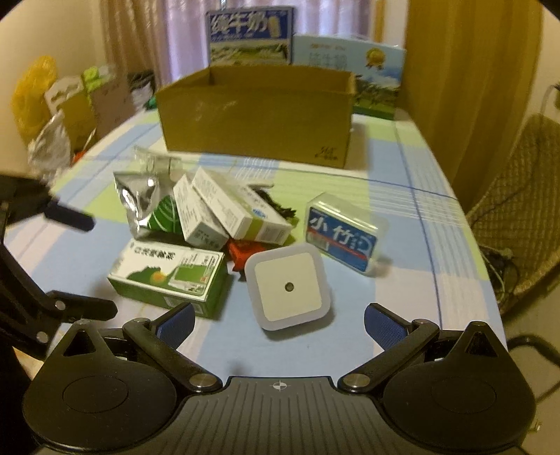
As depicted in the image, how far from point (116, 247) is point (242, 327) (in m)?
0.196

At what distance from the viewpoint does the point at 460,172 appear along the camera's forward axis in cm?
75.9

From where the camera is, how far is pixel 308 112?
347 mm

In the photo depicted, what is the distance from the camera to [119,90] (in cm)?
106.4

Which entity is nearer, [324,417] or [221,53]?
[324,417]

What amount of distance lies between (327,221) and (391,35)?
33.20 inches

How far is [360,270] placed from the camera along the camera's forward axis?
0.260m

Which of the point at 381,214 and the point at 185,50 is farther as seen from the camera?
the point at 185,50

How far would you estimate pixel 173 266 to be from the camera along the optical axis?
0.228m

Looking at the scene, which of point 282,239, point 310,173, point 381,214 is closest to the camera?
point 282,239

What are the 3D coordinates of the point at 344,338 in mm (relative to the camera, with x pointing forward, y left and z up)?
(215, -57, -85)

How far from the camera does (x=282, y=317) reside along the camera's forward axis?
203mm

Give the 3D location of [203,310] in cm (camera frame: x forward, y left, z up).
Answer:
(21.6, 6.6, -5.9)

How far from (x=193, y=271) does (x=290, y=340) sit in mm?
105

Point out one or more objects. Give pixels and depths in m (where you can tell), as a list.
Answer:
- open cardboard box (256,116): 0.369 m
- white boxes (224,207): 0.255 m
- checked tablecloth (403,217): 0.329 m
- wicker chair (518,210)
- white square night light (289,287): 0.207 m
- blue label (343,238): 0.252 m

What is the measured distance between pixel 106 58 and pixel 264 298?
2.197 meters

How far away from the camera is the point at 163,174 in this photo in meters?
0.361

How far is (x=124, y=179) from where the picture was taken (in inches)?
12.59
